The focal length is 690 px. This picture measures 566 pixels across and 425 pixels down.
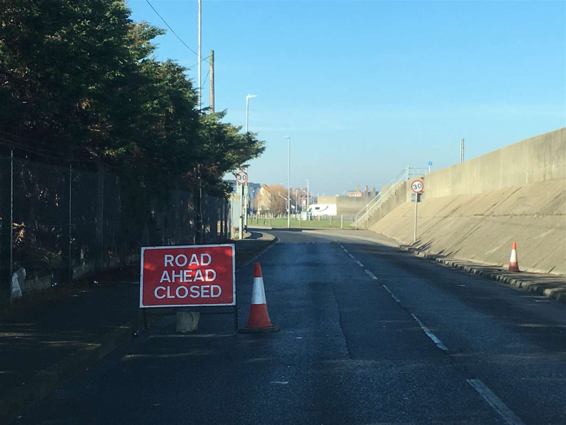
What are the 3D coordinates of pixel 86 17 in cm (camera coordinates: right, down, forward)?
(-360, -357, 1270)

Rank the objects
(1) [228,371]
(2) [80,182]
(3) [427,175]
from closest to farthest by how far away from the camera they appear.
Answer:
(1) [228,371] < (2) [80,182] < (3) [427,175]

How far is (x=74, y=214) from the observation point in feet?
48.5

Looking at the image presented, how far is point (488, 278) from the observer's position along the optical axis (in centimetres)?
1917

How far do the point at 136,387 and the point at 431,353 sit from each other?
368 cm

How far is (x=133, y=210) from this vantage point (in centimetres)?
1905

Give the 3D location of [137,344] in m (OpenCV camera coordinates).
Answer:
(-1.98, 1.79, 9.40)

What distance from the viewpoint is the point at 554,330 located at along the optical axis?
10367mm

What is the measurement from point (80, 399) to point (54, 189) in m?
7.79

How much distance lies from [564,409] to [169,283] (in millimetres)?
5555

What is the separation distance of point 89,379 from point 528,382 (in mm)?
4590

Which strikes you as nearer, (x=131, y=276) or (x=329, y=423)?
(x=329, y=423)

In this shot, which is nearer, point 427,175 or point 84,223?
point 84,223

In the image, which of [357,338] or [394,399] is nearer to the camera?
[394,399]

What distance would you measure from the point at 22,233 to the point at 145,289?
13.1 feet

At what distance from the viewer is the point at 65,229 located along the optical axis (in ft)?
47.0

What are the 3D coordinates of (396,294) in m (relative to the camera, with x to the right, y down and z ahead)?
(2.39, 1.73, 14.56)

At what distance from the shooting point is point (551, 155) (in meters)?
23.9

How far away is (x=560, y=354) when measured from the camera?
855cm

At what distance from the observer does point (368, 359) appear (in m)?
8.22

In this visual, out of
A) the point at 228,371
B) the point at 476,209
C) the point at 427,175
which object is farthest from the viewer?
the point at 427,175

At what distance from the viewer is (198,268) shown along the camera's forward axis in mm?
9812

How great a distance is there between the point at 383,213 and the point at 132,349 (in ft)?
180
